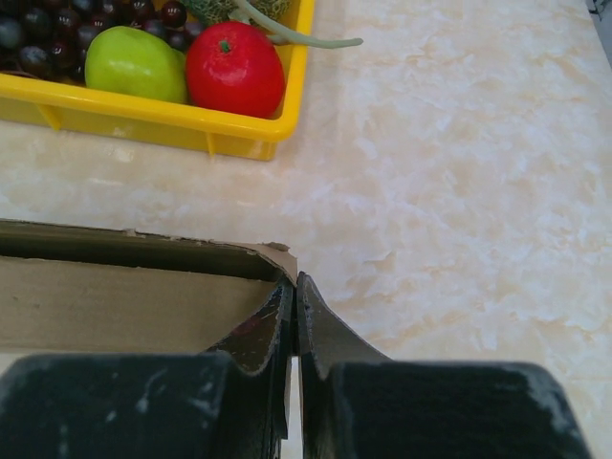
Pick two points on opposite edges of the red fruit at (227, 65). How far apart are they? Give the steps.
Actual size ≈ 7.2 cm
Edges: (187, 59), (283, 75)
Size in pixels = sqrt((283 - 187)^2 + (75 - 59)^2) = 97 px
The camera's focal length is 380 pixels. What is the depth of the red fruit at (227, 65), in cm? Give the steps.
Depth = focal length * actual size / size in pixels = 380 * 7.2 / 97 = 28.2 cm
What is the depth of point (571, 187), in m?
0.35
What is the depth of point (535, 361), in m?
0.29
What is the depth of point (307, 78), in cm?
36.1
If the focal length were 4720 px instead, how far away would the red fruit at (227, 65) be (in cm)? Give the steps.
Depth = focal length * actual size / size in pixels = 4720 * 7.2 / 97 = 350.4 cm
